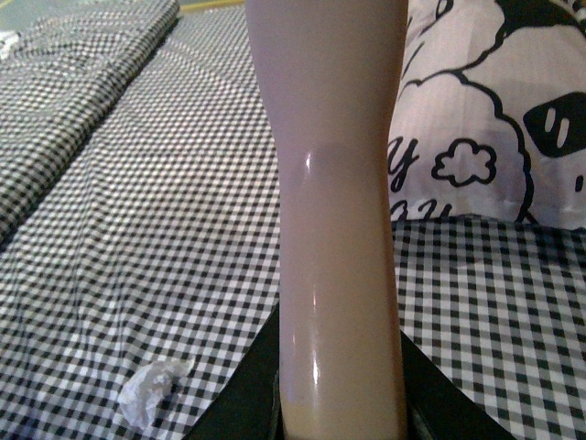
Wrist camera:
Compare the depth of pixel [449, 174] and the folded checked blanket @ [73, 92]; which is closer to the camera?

pixel [449, 174]

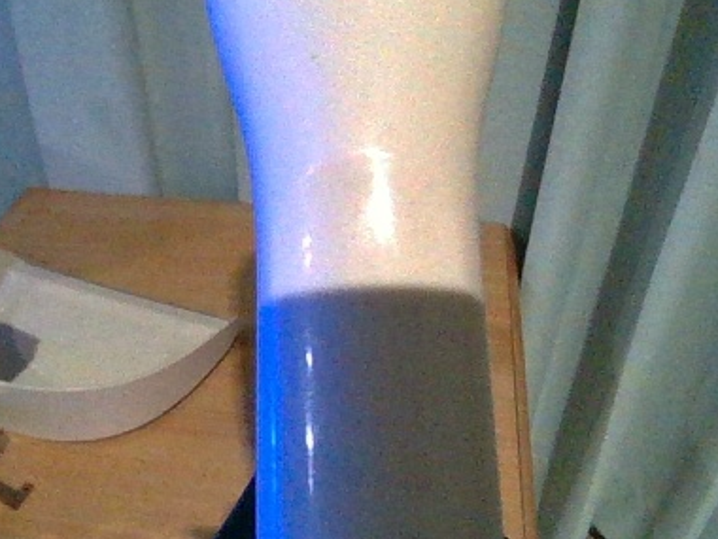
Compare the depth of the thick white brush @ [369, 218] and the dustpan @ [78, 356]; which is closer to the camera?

the thick white brush

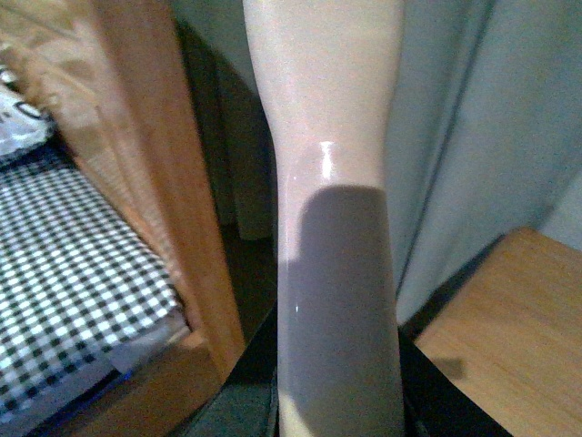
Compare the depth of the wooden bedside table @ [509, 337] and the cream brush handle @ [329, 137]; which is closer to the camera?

the cream brush handle

